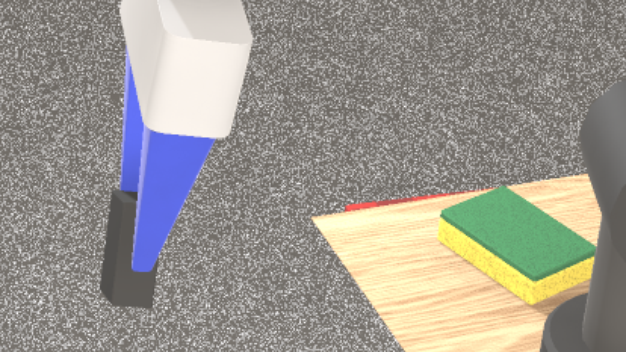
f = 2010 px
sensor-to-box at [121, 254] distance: 1.23 metres
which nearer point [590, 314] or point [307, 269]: Point [590, 314]
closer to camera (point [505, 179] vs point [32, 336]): Point [32, 336]
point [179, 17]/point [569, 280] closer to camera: Point [179, 17]
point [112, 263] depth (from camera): 1.24 metres
